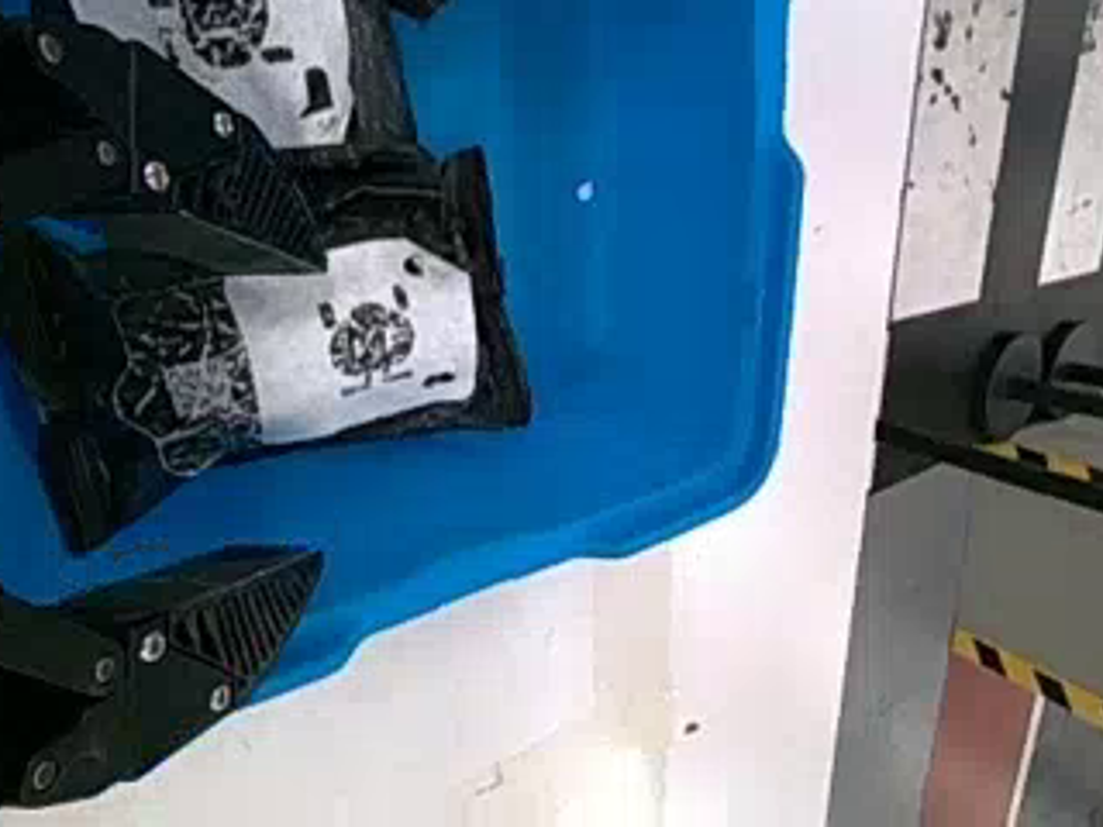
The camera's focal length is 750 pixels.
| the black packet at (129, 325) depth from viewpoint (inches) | 6.9 |
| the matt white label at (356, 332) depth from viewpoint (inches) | 8.0 |
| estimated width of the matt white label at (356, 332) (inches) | 2.5 |
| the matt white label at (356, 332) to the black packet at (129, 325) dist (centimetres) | 5.4 |
